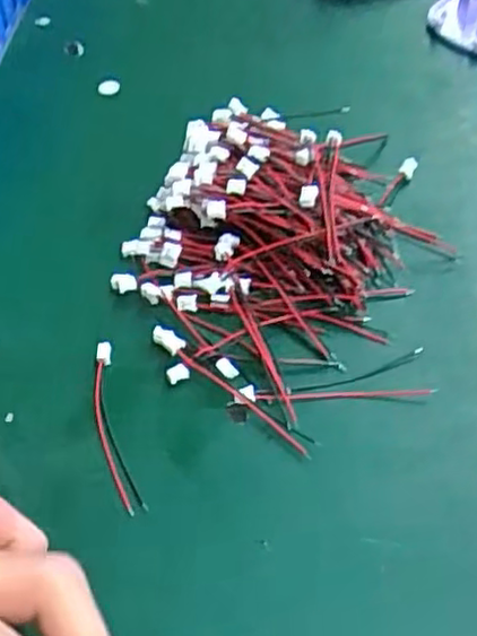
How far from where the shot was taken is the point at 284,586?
8.87 inches

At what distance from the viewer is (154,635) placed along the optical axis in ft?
0.711

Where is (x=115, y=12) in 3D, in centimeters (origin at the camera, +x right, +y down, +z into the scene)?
(-6.8, -16.8, 43.7)

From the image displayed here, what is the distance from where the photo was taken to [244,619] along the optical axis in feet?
0.719

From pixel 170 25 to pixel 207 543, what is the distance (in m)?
0.296

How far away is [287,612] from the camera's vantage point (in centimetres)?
21.9

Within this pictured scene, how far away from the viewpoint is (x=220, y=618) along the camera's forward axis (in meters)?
0.220

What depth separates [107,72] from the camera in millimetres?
395

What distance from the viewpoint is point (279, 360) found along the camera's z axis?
0.277m

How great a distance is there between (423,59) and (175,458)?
0.241 m

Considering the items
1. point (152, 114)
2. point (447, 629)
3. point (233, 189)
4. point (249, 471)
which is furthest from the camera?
point (152, 114)

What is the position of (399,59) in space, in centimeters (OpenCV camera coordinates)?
(7.7, -12.3, 37.8)

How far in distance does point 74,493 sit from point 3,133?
0.204 meters

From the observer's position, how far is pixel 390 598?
22.2cm

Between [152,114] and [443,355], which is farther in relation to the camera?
[152,114]

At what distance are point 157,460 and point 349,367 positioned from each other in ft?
0.255

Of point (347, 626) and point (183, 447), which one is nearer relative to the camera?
point (347, 626)

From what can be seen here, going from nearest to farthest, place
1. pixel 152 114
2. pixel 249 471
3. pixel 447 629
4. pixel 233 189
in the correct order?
1. pixel 447 629
2. pixel 249 471
3. pixel 233 189
4. pixel 152 114

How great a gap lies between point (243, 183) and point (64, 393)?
4.12 inches

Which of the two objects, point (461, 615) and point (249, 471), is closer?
point (461, 615)

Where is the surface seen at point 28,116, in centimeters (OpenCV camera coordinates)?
(-10.4, -9.9, 38.4)

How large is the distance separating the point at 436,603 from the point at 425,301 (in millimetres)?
118

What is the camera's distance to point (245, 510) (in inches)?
9.52
